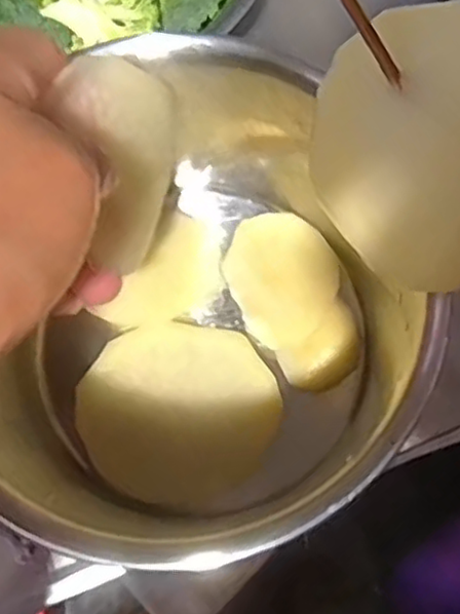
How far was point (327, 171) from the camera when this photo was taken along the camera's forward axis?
0.177 metres

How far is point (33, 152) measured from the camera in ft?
0.496

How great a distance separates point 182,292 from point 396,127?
15.0cm

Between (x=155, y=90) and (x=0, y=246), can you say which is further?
(x=155, y=90)

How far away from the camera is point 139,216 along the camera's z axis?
23.7 centimetres

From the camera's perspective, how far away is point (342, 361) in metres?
0.290

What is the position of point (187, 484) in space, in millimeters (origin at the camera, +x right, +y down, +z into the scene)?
(-17, 70, 281)

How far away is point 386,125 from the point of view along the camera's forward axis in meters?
0.177

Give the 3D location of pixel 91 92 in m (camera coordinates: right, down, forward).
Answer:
(-0.040, -0.063, 0.202)

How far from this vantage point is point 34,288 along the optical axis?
0.148 metres

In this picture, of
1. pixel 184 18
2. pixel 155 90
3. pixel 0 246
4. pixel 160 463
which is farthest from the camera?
pixel 184 18

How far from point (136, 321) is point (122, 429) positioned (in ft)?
0.147

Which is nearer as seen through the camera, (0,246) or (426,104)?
(0,246)

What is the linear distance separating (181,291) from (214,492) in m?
0.086

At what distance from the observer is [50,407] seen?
0.298m

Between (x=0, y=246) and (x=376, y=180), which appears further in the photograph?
(x=376, y=180)

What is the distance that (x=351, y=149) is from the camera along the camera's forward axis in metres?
0.177

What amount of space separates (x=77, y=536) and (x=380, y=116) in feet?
0.446

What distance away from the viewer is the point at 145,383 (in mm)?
295

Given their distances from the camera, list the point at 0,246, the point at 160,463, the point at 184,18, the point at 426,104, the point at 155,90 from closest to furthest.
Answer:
the point at 0,246, the point at 426,104, the point at 155,90, the point at 160,463, the point at 184,18

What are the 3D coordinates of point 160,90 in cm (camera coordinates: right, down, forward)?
(-2.3, -7.1, 22.5)

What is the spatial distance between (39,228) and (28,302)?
1.6 cm

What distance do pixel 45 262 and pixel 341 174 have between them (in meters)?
0.077
